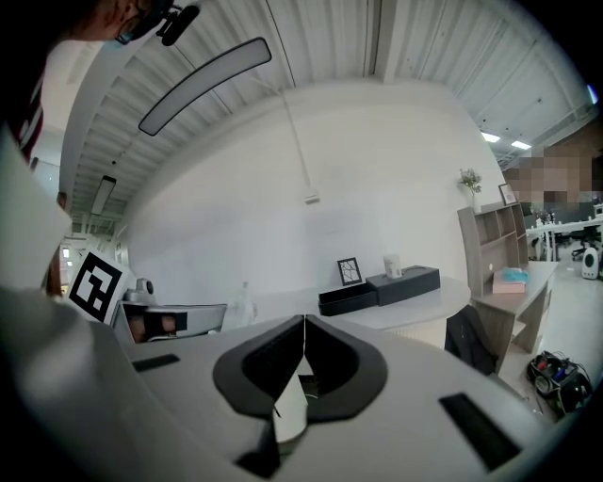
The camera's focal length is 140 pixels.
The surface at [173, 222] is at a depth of 44.9 in.
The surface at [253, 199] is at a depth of 38.1 in.
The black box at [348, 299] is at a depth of 16.7 in.
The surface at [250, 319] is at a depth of 6.1 in.
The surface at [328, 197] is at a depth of 34.1 in.
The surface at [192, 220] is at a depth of 42.6 in.
